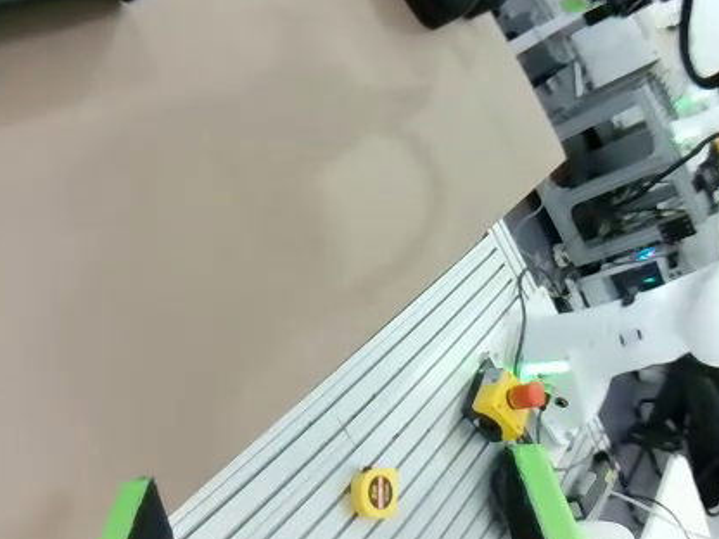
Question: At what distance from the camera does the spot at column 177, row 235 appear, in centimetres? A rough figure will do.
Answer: 47 cm

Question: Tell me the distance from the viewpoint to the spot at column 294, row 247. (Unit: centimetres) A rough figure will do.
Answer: 55 cm

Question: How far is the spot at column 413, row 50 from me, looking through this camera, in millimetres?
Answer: 792 mm

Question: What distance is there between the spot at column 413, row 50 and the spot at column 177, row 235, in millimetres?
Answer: 464 mm

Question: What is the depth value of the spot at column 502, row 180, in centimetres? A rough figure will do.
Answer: 85 cm

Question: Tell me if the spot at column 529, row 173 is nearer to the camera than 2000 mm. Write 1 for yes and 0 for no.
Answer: 1

